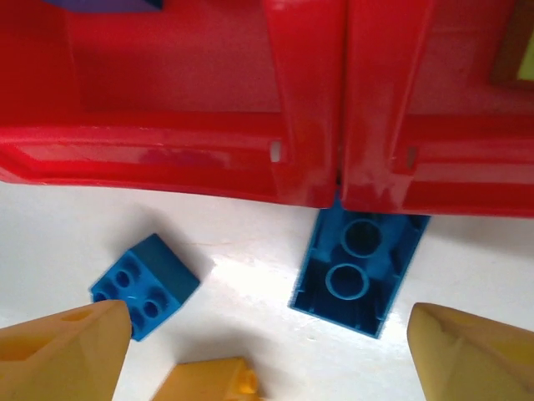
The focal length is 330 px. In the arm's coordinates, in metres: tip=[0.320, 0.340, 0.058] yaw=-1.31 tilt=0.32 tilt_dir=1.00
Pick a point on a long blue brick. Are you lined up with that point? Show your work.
Long blue brick: pixel (359, 271)
Going straight down, the gripper lands at: (292, 259)
Gap right in the image ≈ 0.025 m
Gap up in the image ≈ 0.008 m (as if seen from straight overhead; perspective puts the point's pixel below the landing spot)
Image right, in the arm's axes = (cos(yaw), sin(yaw)) = (cos(-1.31), sin(-1.31)) = (0.258, -0.966)
Image up, in the arm's axes = (-sin(yaw), cos(yaw)) = (0.966, 0.258)
Move = gap right · image right + gap up · image up = 0.025 · (0.258, -0.966) + 0.008 · (0.966, 0.258) = (0.014, -0.022) m
Goal = tip + move = (0.320, 0.340) + (0.014, -0.022) = (0.334, 0.318) m
Length of the move = √(0.014² + (-0.022)²) = 0.026 m
Lined up (within 0.02 m)? 0.026 ≥ 0.02, so no
